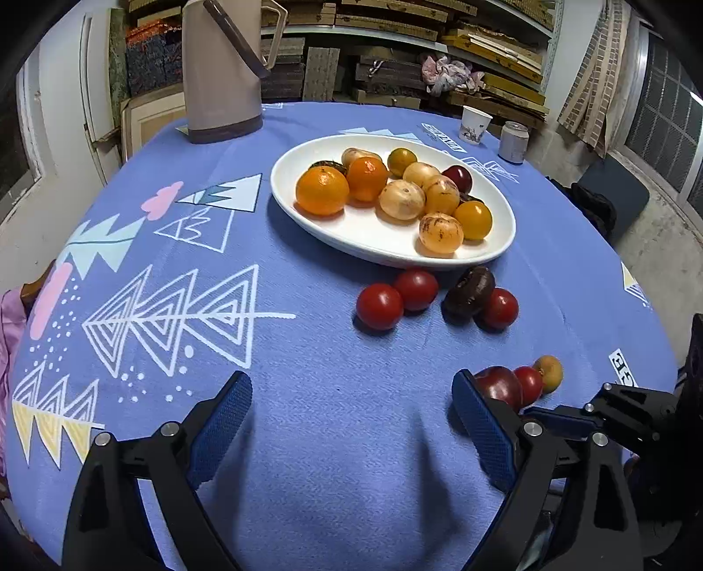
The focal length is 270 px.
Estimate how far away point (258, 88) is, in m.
0.37
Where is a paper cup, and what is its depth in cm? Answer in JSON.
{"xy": [474, 121], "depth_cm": 46.7}
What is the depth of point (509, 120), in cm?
117.2
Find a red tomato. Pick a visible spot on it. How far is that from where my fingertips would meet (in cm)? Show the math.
Where the fingertips would meet: pixel (352, 369), depth ≈ 13.1 cm
Red tomato: pixel (418, 286), depth ≈ 17.8 cm
Forward = object depth − fingertip depth = 17.8 − 13.1 = 4.7 cm
Right of the fingertips ≈ 4.5 cm
Down from the fingertips ≈ -4.3 cm
Distance = √(forward² + right² + down²) = √(4.7² + 4.5² + (-4.3)²) = 7.8 cm
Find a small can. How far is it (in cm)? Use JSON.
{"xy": [513, 135], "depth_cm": 43.1}
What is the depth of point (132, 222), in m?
0.23
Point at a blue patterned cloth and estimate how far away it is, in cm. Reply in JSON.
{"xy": [184, 280], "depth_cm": 18.9}
